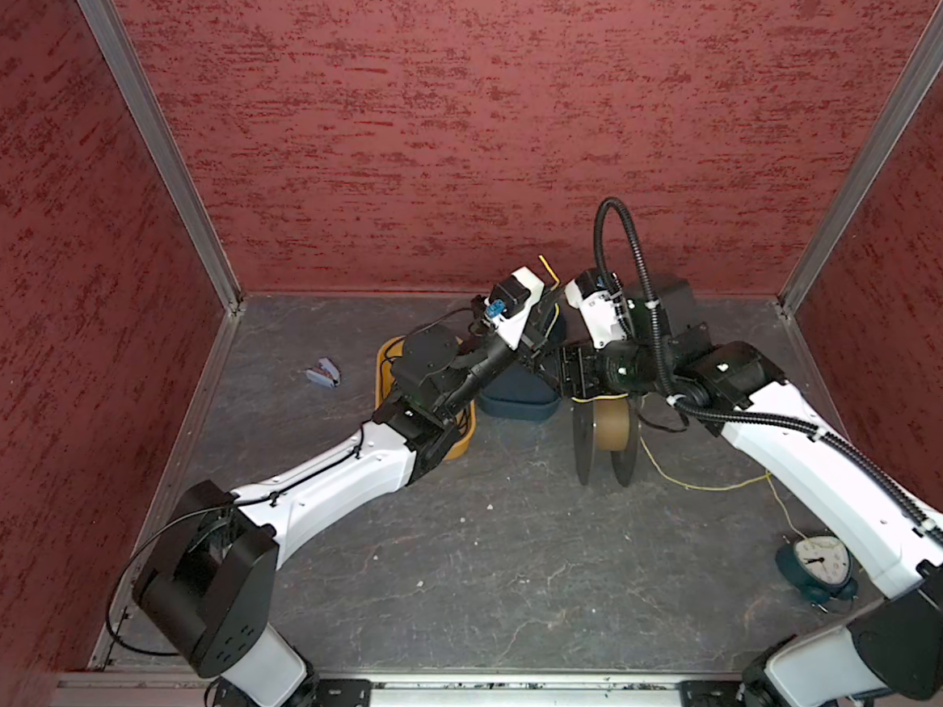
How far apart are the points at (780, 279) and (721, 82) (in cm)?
48.8
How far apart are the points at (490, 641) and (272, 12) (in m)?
0.94
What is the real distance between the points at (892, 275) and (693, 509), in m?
0.51
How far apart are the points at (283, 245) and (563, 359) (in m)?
0.75
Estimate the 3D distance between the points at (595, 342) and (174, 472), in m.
0.80
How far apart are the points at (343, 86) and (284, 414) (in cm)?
56.6
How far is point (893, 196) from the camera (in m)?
0.97
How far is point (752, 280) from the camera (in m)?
1.25
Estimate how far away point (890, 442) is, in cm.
97.3
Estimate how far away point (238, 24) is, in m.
0.85
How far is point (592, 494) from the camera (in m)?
0.96
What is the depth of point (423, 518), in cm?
93.4
